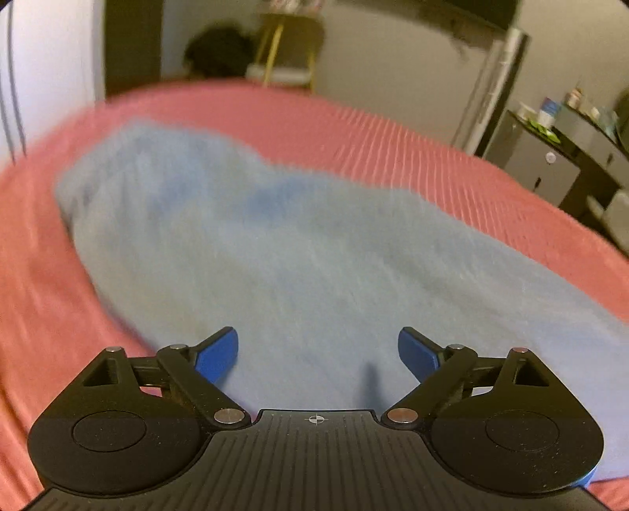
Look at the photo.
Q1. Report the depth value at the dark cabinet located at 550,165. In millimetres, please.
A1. The depth is 1158 millimetres.

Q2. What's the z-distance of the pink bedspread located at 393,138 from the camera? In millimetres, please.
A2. Roughly 452 millimetres from the viewpoint.

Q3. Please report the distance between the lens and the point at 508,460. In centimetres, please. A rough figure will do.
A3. I'd estimate 4 centimetres.

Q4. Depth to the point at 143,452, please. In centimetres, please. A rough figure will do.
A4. The depth is 4 centimetres.

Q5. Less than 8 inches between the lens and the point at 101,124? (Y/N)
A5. N.

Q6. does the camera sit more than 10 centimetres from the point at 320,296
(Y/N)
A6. Y.

